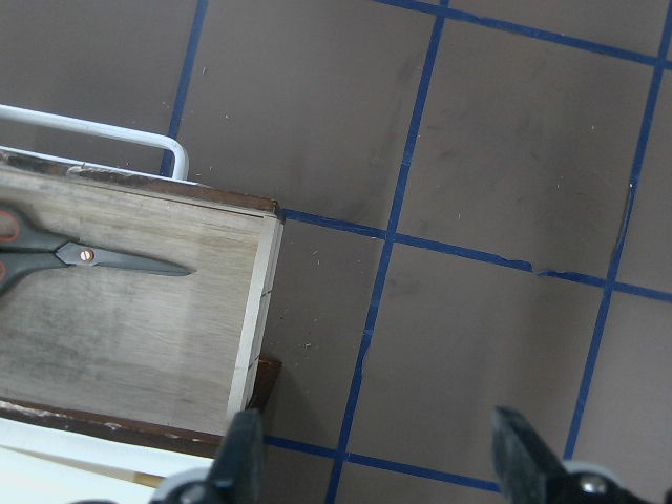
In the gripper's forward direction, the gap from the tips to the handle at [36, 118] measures 21.0 cm.
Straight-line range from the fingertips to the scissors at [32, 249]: 33.4 cm.
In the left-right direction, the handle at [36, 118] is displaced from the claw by 23.6 cm to the left.
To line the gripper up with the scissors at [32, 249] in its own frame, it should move 25.1 cm to the left and 3.8 cm up.
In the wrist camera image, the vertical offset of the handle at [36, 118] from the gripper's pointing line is 13.6 cm up.
